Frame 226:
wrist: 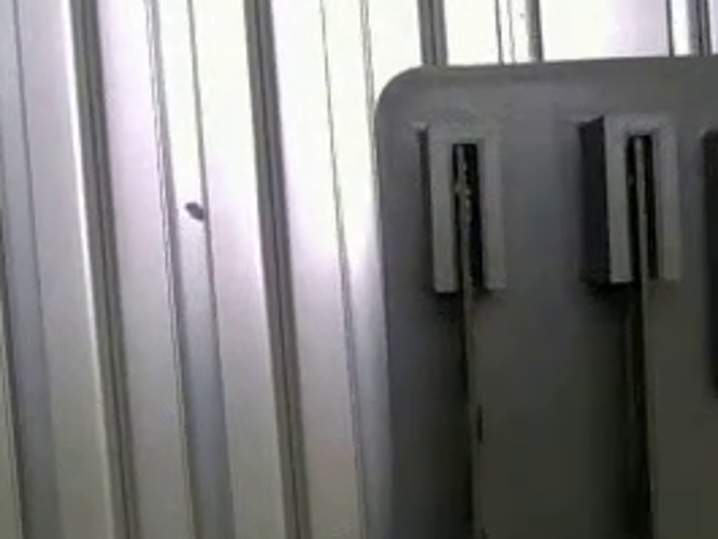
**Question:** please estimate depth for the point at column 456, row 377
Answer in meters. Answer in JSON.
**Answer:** {"value_m": 0.243}

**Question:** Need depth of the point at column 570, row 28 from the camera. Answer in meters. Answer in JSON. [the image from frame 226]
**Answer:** {"value_m": 0.248}

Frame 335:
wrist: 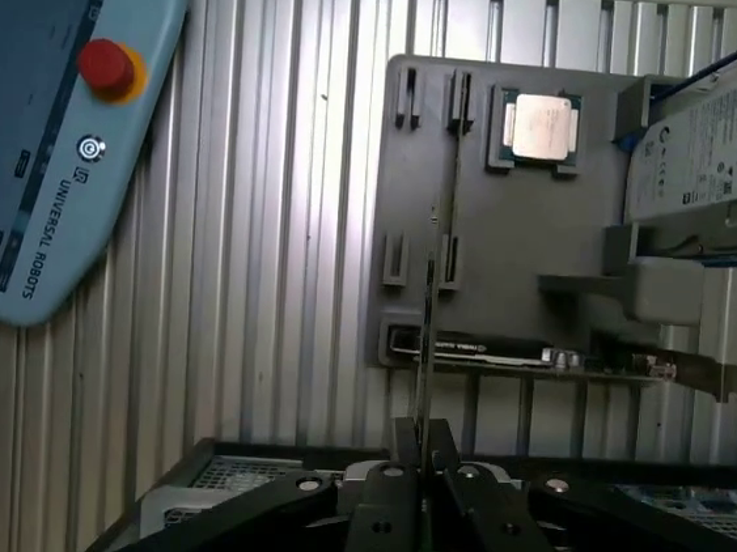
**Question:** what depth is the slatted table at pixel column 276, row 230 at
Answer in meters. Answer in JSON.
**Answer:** {"value_m": 0.366}

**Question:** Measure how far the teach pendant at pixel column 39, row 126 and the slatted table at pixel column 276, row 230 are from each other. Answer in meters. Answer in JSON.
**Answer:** {"value_m": 0.162}

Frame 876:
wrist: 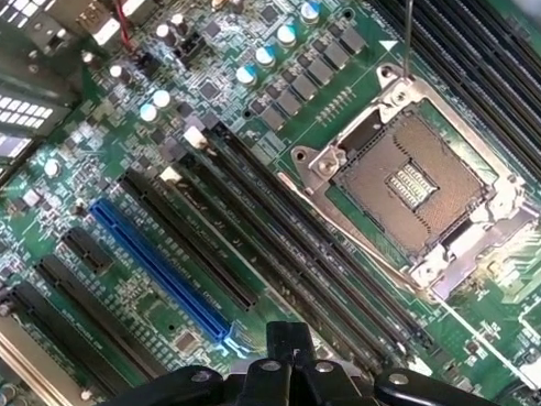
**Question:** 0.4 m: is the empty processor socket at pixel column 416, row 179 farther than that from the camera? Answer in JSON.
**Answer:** {"value": false}

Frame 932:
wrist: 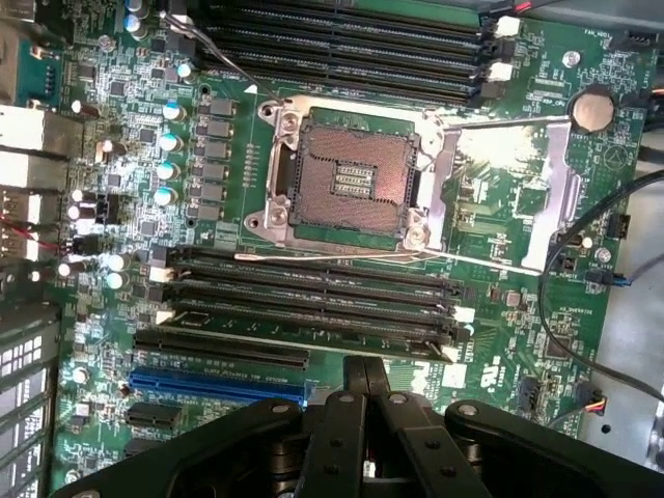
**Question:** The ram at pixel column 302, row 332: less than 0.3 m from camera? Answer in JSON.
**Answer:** {"value": true}

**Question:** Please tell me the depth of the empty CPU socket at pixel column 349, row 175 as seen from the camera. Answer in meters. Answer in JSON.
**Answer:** {"value_m": 0.205}

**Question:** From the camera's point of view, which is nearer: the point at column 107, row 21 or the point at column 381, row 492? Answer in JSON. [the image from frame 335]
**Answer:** {"value": "point at column 381, row 492"}

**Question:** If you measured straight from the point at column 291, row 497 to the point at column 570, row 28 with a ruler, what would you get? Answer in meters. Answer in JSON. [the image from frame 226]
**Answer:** {"value_m": 0.127}

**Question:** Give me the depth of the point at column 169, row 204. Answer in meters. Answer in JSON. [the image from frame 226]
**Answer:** {"value_m": 0.249}

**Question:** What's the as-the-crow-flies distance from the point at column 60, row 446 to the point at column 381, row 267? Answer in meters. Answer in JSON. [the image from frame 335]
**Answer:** {"value_m": 0.262}

